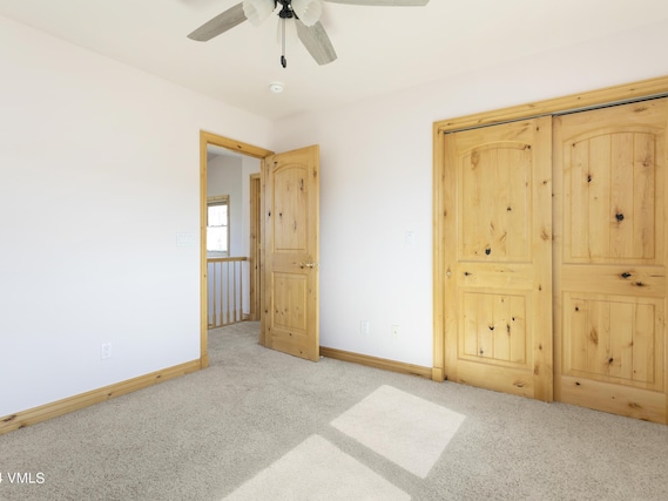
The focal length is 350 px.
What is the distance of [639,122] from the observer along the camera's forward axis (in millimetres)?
2261

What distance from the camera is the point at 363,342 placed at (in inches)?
133

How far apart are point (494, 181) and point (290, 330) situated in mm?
2395

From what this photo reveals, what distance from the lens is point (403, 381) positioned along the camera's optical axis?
2.92 m

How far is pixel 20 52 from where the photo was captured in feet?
7.29

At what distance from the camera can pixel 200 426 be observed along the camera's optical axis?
2205 mm

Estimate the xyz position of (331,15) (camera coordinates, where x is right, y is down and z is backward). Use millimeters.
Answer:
(-13, -1403, -2110)

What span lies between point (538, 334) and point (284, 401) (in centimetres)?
191

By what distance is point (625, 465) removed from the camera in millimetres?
1791

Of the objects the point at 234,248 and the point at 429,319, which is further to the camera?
the point at 234,248

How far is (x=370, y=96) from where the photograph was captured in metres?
3.31

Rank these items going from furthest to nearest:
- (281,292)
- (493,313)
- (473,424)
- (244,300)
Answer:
(244,300), (281,292), (493,313), (473,424)

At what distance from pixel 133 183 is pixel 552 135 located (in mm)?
3176

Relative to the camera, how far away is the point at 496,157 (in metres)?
2.74

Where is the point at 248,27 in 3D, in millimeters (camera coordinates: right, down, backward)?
(-545, -1420, -2249)

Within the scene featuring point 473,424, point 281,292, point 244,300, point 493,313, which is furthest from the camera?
point 244,300

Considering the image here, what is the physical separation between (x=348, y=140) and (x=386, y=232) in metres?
1.02

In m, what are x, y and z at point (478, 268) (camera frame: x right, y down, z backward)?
(1.15, 0.14, -2.81)

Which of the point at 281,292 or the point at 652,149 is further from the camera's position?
the point at 281,292

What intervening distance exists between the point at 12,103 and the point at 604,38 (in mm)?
3802

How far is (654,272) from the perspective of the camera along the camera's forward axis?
7.32 feet

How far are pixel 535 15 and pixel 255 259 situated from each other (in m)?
4.34
